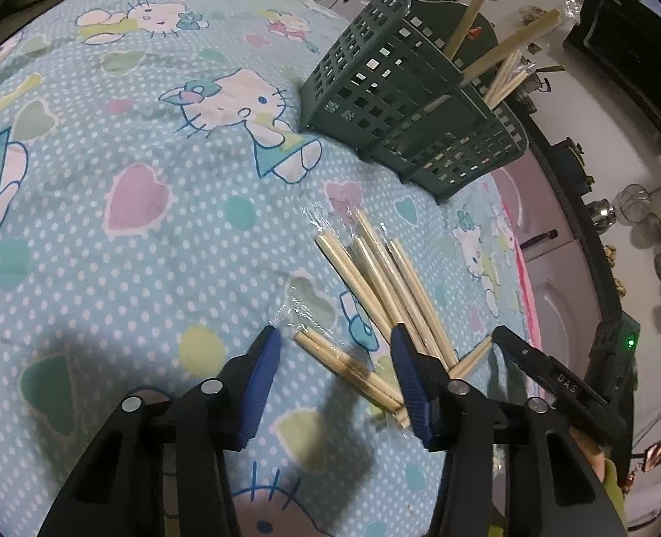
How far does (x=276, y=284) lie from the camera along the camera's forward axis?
0.125 m

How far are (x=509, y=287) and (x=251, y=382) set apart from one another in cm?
37.1

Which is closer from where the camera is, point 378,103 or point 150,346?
point 150,346

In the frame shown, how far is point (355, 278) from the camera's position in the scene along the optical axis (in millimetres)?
154

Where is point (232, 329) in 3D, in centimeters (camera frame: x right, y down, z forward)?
(-3.9, 2.4, 10.5)

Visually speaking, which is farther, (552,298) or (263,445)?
(552,298)

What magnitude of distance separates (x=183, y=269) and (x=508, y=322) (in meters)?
0.341

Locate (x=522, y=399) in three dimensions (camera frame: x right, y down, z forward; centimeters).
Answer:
(23.3, 16.0, 25.5)

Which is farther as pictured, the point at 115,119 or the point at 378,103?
the point at 378,103

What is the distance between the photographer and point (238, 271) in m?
0.115

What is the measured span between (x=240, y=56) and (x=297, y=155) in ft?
0.382

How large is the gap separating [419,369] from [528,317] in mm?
391

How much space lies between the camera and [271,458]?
0.303 ft

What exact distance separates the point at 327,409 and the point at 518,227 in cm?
64.7

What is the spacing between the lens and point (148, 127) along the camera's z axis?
0.107 m

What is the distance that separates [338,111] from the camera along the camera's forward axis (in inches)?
6.78

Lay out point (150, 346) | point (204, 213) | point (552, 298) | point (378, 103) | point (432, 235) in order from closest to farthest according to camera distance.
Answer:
point (150, 346) < point (204, 213) < point (378, 103) < point (432, 235) < point (552, 298)

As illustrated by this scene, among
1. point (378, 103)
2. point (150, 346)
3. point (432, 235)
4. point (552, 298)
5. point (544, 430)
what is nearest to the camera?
point (544, 430)

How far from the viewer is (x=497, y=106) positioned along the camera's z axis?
215 mm

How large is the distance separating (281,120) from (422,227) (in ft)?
0.457

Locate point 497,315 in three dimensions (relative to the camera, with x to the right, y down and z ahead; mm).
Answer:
(185, 52, 270)

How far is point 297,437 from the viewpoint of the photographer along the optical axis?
102mm

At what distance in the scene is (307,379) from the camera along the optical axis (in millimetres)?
116
